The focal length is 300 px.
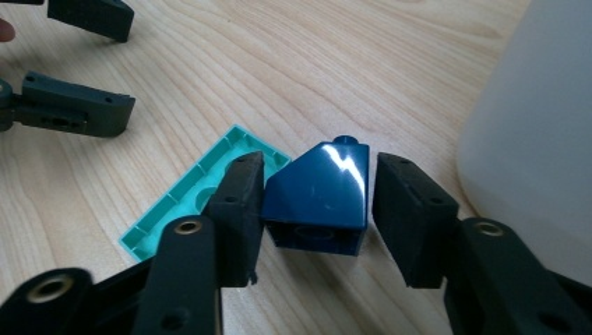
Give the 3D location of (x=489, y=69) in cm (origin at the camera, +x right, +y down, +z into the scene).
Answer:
(9.7, -4.9, 15.1)

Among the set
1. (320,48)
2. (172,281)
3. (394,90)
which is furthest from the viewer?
(320,48)

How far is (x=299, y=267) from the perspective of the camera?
112mm

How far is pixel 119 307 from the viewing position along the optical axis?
6.0cm

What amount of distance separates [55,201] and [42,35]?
5.56 inches

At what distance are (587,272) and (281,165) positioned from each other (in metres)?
0.099

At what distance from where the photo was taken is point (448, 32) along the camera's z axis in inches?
6.58

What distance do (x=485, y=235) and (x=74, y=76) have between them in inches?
8.68

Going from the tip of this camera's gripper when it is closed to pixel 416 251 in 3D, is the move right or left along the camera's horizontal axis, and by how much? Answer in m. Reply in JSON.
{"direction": "right", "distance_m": 0.020}

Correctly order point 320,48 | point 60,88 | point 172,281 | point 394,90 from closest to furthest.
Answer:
point 172,281 < point 60,88 < point 394,90 < point 320,48

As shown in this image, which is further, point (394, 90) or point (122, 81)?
point (122, 81)

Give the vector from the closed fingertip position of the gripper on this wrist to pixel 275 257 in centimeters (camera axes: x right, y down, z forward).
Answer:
(-1.6, 2.7, 0.2)

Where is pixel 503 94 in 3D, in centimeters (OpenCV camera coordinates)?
(5.3, -1.9, 7.6)

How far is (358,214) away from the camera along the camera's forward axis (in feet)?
0.260

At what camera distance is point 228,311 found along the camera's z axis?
107 millimetres

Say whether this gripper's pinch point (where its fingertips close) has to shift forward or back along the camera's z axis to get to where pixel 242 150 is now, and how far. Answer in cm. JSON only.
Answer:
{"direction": "forward", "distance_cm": 1.9}

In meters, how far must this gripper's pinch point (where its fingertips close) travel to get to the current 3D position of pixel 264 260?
0.035

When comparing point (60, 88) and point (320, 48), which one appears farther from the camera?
point (320, 48)

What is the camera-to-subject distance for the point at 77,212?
13.4cm

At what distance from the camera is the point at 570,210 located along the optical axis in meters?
0.072

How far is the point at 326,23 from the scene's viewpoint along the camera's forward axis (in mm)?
182

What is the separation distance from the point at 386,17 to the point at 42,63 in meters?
0.215

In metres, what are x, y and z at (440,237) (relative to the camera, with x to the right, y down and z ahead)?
(0.033, 0.016, 0.070)

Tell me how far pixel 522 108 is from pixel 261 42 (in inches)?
5.66

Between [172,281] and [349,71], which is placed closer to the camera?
[172,281]

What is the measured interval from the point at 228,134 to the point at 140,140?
0.177 feet

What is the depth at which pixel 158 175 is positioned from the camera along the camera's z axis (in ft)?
0.457
